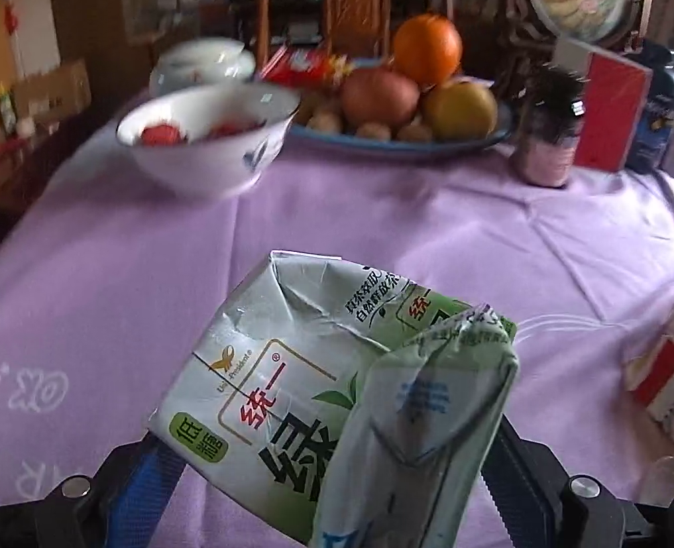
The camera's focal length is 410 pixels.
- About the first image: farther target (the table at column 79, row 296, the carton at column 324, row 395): table
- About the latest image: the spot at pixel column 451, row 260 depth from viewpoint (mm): 262
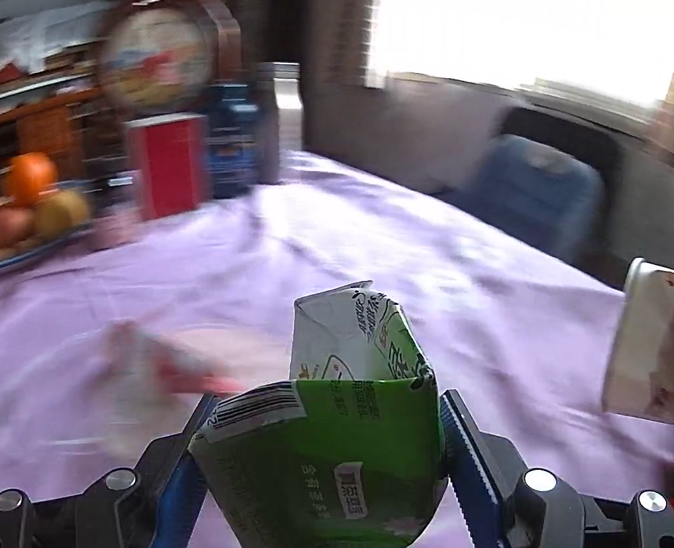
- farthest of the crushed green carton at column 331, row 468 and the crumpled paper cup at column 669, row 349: crumpled paper cup
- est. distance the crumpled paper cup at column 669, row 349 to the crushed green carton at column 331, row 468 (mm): 174
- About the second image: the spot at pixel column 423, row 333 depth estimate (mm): 349
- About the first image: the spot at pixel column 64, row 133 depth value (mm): 1549
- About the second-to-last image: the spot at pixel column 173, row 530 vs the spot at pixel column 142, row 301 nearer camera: spot at pixel column 173, row 530
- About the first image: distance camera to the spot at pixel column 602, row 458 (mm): 157
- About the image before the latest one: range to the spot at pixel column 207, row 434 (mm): 91
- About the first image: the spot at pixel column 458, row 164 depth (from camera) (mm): 363
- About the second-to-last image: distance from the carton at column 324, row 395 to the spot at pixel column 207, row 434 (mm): 31
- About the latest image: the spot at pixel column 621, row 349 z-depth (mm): 164
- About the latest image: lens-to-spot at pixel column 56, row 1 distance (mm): 2998
